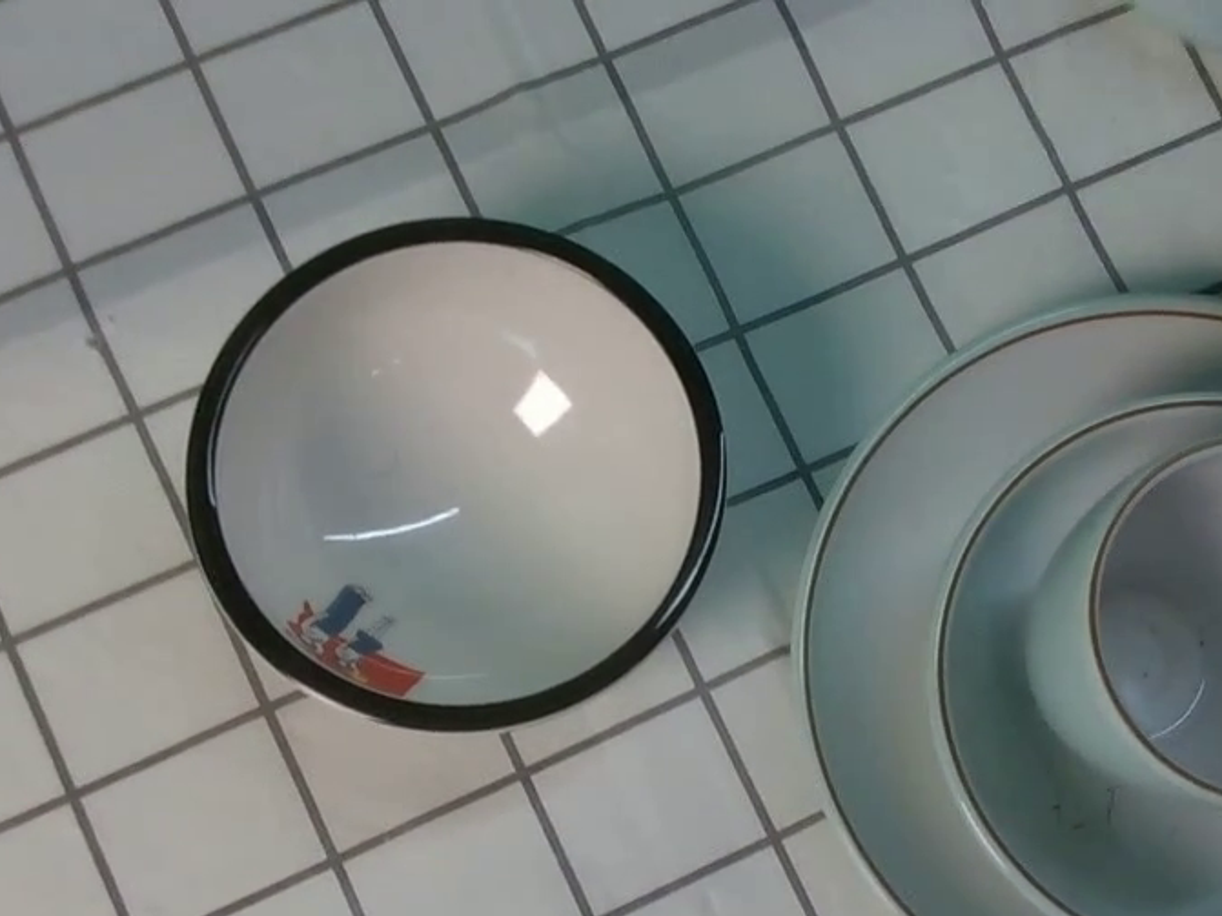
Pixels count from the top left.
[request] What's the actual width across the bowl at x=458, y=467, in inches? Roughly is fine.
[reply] 4 inches
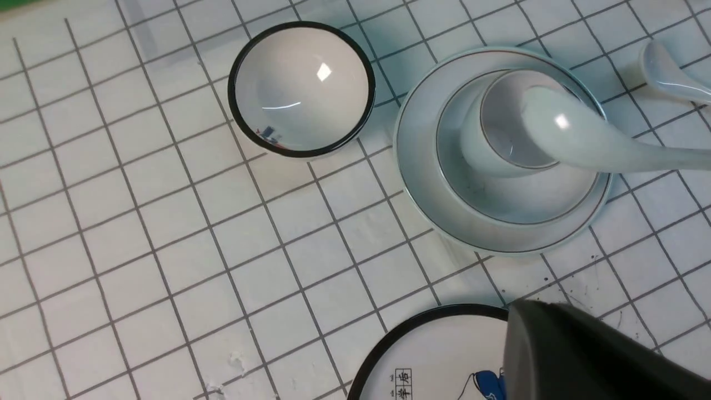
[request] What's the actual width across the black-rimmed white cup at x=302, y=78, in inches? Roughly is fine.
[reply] 4 inches
